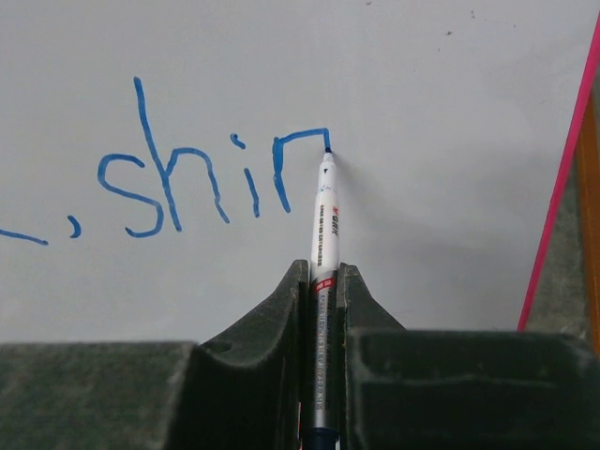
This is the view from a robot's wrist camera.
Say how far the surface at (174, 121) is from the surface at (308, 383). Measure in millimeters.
126 millimeters.

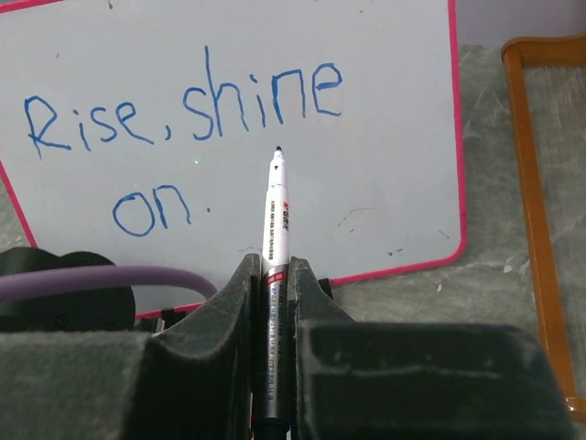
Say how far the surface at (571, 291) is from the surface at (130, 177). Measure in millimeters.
440 millimeters.

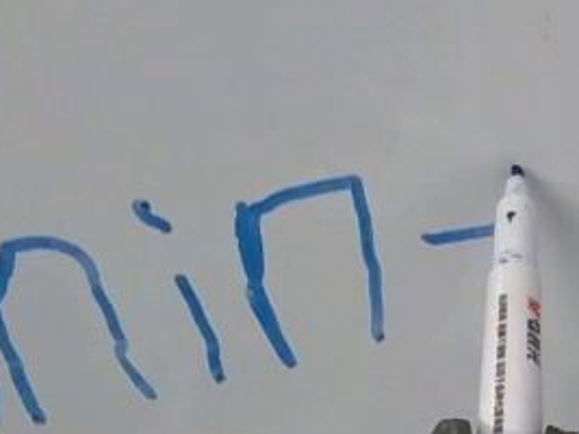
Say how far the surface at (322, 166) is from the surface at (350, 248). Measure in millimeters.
19 millimeters.

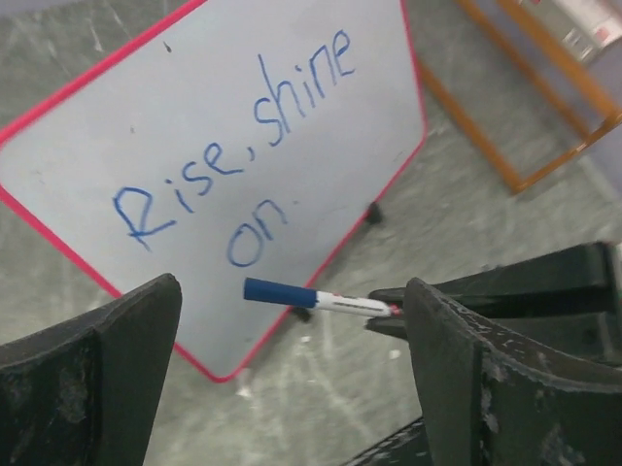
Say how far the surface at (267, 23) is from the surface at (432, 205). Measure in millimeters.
335 millimeters.

